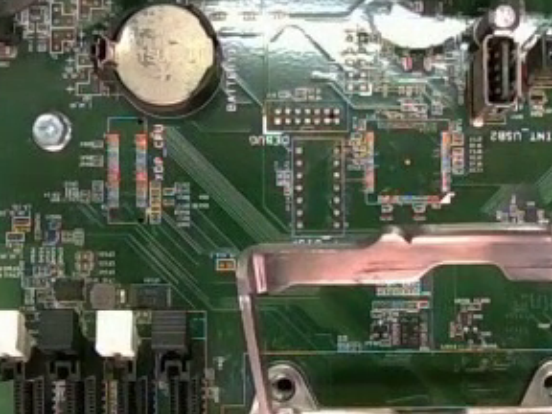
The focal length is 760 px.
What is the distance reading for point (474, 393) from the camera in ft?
0.49

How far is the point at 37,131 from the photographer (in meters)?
0.16

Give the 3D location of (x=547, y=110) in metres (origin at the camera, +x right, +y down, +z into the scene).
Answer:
(0.056, -0.020, 0.155)

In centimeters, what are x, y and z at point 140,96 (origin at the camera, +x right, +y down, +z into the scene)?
(-2.6, -2.1, 15.6)

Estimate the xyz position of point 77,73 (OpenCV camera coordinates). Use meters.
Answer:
(-0.040, -0.027, 0.163)

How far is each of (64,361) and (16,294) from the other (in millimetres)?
24

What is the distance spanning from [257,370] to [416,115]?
0.06 meters

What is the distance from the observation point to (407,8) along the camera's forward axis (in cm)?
15.9

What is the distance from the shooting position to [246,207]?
0.515 ft

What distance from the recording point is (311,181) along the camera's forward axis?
6.17 inches

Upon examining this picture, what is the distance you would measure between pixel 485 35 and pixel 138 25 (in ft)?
0.22

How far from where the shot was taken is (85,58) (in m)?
0.16

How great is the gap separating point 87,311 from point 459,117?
85mm

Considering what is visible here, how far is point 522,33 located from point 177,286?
88mm

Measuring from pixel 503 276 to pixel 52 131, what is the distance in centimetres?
9.6

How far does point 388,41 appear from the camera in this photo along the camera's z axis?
15.9cm

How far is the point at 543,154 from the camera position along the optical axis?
6.07 inches

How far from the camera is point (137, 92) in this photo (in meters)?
0.16
